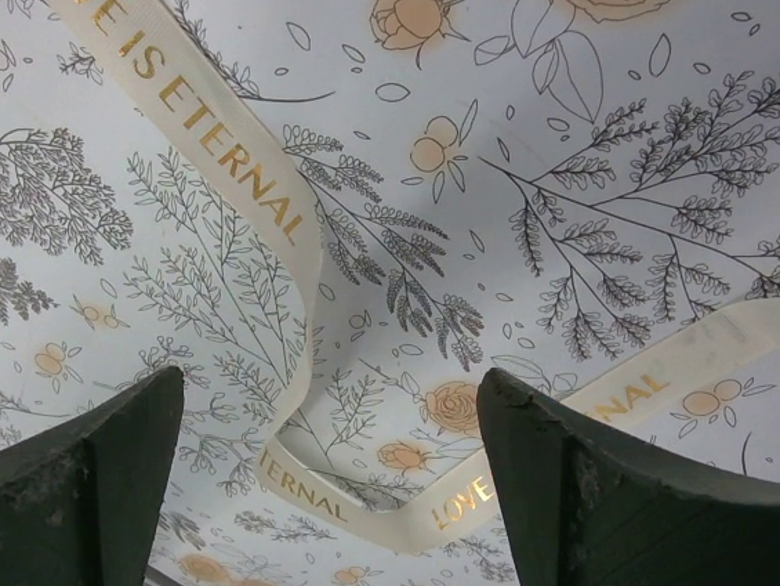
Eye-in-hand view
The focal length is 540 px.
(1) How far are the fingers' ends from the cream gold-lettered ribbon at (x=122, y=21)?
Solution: 122 mm
